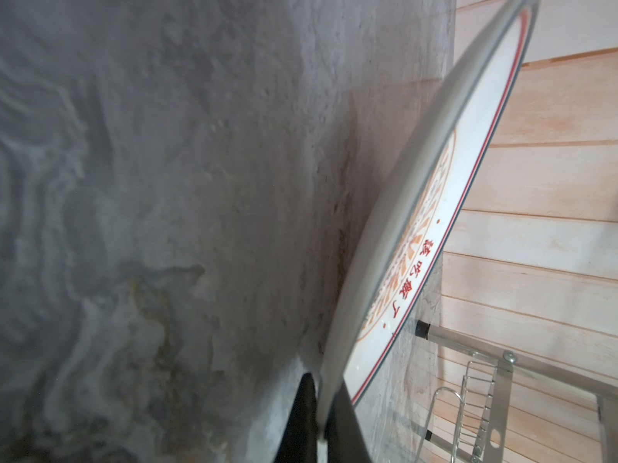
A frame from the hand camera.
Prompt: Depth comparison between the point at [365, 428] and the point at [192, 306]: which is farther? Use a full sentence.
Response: Of the point at [365, 428] and the point at [192, 306], the more remote from the camera is the point at [365, 428].

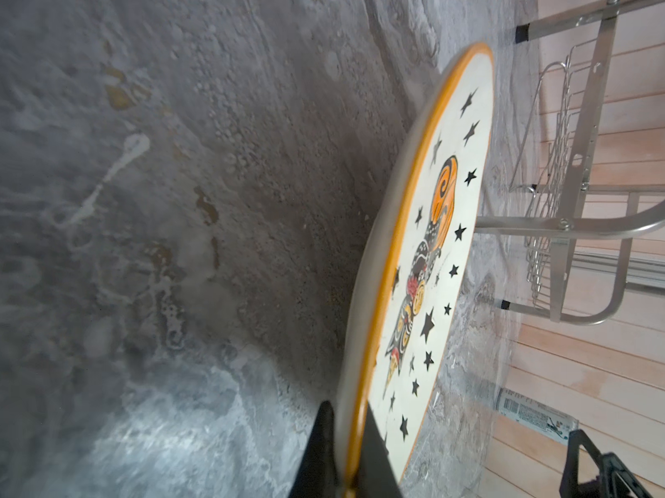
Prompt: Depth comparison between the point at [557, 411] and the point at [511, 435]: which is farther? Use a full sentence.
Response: Of the point at [557, 411] and the point at [511, 435], the more remote from the camera is the point at [511, 435].

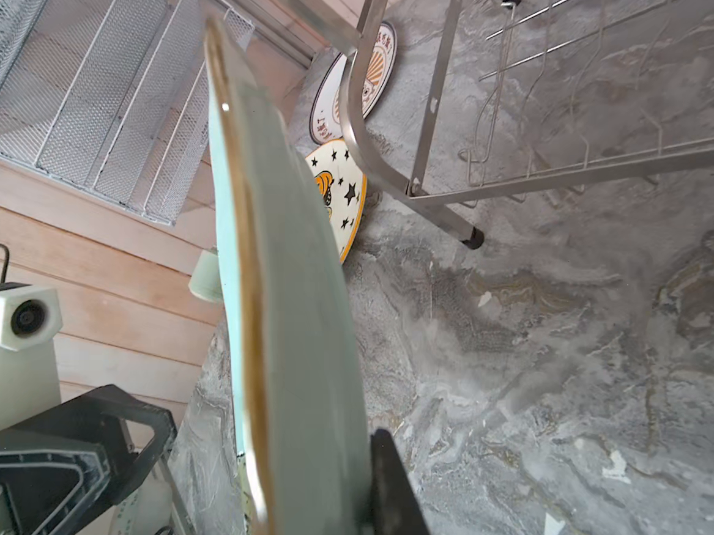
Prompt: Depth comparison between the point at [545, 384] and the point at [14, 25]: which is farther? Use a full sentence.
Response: Of the point at [545, 384] and the point at [14, 25], the more remote from the camera is the point at [14, 25].

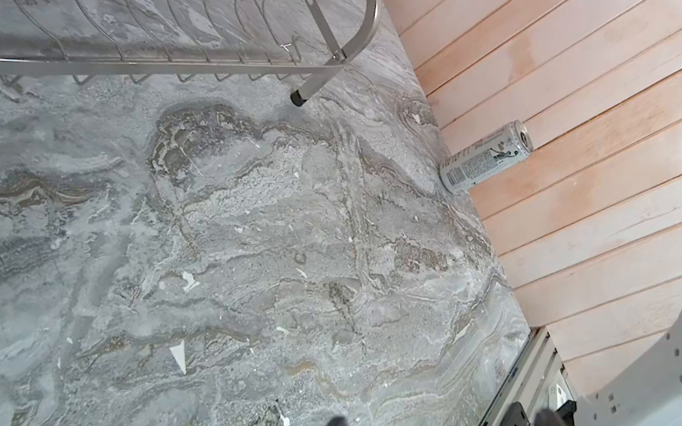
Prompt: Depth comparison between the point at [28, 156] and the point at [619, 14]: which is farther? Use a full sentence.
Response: Of the point at [28, 156] and the point at [619, 14], the more remote from the camera is the point at [619, 14].

